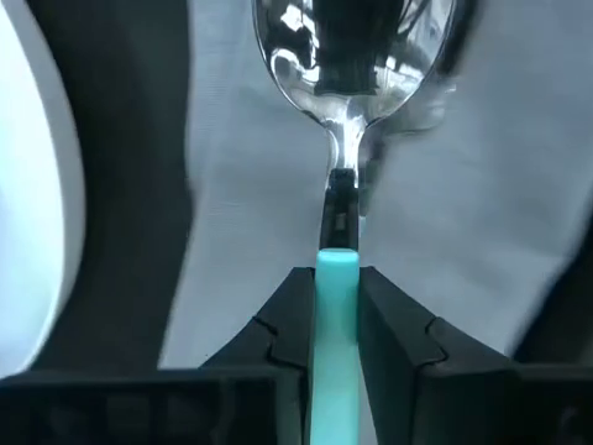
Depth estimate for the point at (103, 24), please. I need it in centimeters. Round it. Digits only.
16
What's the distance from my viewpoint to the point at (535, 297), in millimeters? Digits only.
132
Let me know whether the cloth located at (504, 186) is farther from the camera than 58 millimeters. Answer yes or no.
Yes.
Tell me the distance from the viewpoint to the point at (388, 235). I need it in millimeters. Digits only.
139
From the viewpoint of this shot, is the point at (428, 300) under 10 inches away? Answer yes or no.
Yes.
